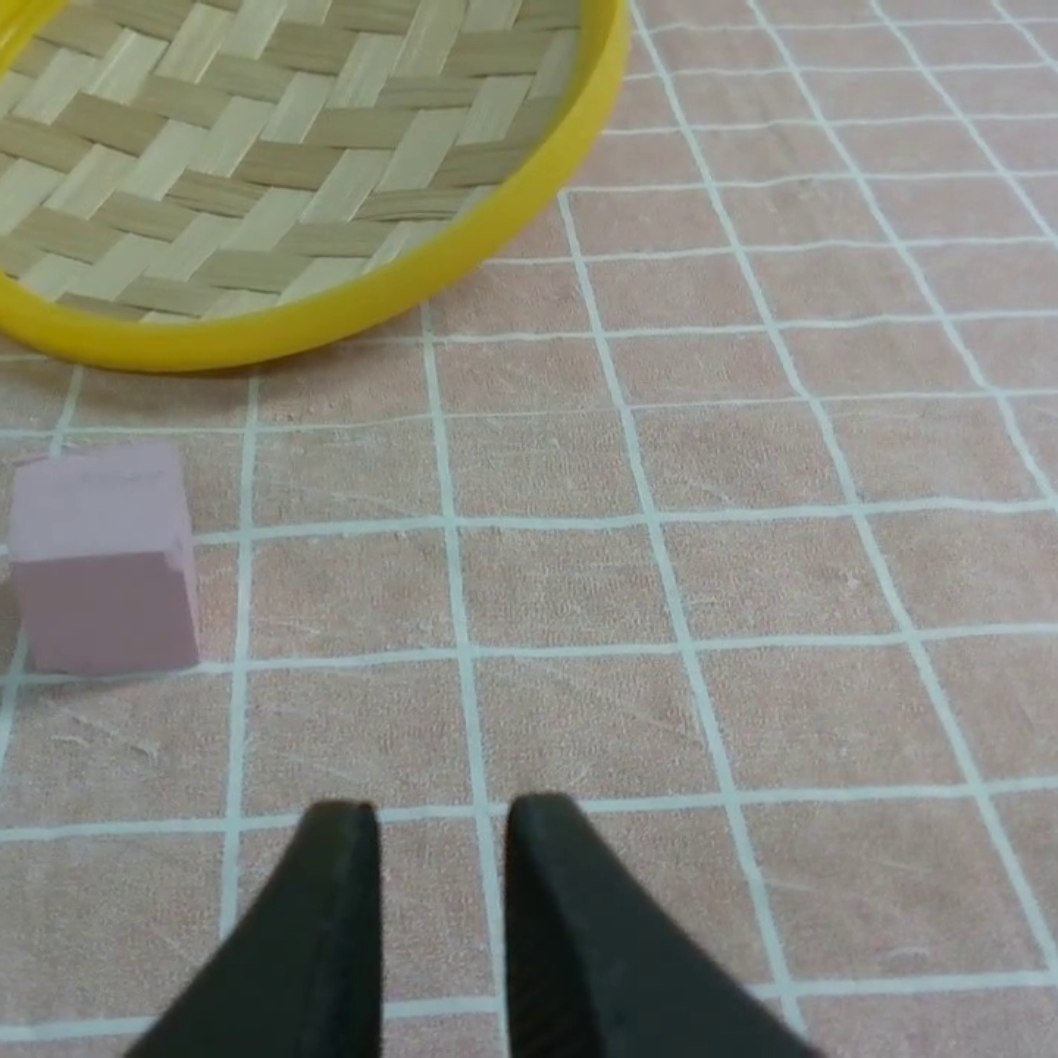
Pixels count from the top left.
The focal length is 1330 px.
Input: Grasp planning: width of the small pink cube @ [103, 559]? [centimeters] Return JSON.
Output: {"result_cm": 3.5}
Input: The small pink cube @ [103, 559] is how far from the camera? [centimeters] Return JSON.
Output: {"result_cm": 26.2}
